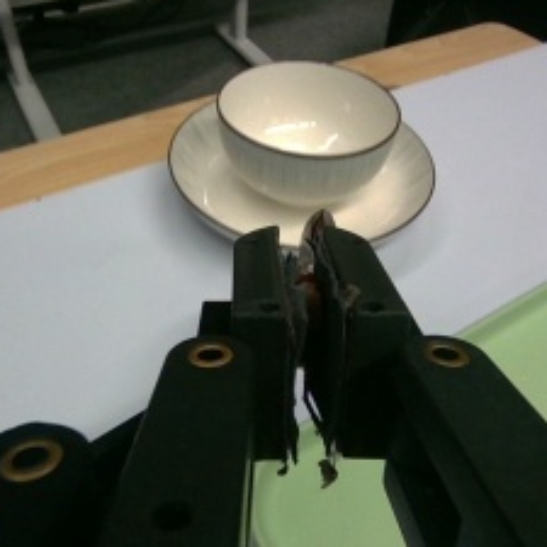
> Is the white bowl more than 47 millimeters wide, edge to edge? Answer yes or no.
Yes
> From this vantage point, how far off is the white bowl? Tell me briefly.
The camera is 375 millimeters from the white bowl.
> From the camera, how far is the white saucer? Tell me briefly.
The white saucer sits about 358 millimeters away.
